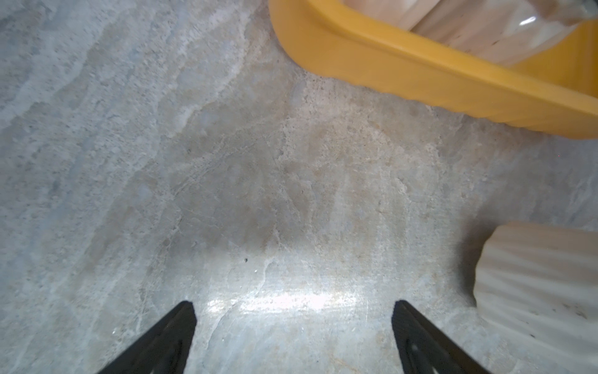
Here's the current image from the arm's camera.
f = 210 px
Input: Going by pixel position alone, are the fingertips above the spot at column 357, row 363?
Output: Yes.
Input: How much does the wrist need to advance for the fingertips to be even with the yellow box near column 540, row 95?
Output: About 5.3 cm.
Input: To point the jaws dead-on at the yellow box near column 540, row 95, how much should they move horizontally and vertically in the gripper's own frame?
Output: 12.5 cm right, then 8.0 cm up.
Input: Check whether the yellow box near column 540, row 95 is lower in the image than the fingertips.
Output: No.
